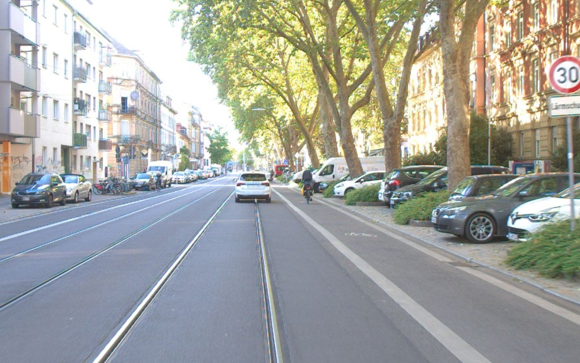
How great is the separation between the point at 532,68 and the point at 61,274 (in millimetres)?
38711

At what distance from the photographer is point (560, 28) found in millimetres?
40052

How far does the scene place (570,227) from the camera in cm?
1217

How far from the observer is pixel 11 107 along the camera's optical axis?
40.1 m

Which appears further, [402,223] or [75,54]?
[75,54]

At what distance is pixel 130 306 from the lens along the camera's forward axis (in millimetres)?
8046

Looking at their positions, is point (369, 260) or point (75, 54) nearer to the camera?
point (369, 260)

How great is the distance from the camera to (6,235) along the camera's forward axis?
17.6 metres

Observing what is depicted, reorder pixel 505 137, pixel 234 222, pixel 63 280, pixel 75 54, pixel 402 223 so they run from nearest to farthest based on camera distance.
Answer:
1. pixel 63 280
2. pixel 234 222
3. pixel 402 223
4. pixel 505 137
5. pixel 75 54

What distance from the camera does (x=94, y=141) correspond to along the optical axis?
68163 millimetres

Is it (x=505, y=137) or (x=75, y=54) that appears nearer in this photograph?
(x=505, y=137)

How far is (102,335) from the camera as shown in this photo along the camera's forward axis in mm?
6641

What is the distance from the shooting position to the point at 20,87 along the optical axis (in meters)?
44.6

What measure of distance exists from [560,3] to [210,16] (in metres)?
20.1

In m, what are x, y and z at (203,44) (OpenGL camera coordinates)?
(-6.29, 9.49, -52.57)

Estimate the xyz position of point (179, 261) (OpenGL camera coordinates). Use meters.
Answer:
(-1.86, -1.27, -12.16)

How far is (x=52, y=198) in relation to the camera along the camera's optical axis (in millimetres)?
31901

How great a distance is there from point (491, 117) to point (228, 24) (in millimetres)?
16926

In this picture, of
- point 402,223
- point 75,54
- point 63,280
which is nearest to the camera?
point 63,280

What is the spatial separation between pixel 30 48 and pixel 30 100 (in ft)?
11.1

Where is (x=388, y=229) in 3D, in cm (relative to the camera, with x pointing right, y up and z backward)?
(264, -123, -1961)

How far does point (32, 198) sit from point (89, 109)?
36.8 m

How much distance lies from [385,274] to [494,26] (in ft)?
145
